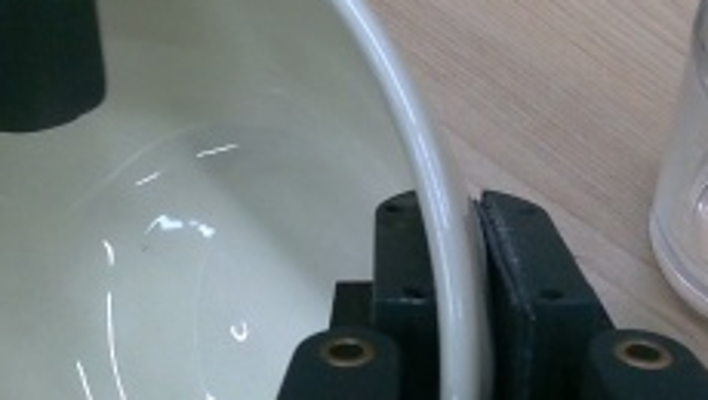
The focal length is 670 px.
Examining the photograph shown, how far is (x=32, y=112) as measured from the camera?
78 millimetres

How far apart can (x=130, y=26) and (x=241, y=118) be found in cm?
3.2

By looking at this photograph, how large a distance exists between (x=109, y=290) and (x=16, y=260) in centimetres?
2.4

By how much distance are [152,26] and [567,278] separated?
0.107 m

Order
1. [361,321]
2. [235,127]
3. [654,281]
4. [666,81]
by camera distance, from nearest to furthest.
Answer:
[361,321] → [235,127] → [654,281] → [666,81]

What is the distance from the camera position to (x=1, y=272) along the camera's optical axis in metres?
0.176

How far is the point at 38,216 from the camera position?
0.176 m

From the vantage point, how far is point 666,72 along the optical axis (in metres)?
0.225

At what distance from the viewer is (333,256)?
0.168 meters

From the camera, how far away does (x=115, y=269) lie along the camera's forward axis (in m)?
0.182

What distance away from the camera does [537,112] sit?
229 millimetres

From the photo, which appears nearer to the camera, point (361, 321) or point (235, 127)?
point (361, 321)

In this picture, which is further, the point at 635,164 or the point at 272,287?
the point at 635,164

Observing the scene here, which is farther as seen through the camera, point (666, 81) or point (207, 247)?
point (666, 81)

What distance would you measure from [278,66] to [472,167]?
10.3 cm

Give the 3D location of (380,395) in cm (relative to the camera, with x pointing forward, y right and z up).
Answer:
(6.3, 0.3, -1.9)

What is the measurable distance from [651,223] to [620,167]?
0.082 feet

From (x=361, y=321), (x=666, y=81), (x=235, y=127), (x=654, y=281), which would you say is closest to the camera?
(x=361, y=321)

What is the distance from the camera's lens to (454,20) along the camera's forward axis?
25.8 cm

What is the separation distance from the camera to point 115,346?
0.184 m

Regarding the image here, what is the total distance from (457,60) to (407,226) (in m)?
0.167

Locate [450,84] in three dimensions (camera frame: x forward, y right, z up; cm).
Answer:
(24.3, 3.6, 4.2)

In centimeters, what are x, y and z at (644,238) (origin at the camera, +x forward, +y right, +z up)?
(20.0, 9.0, -1.2)
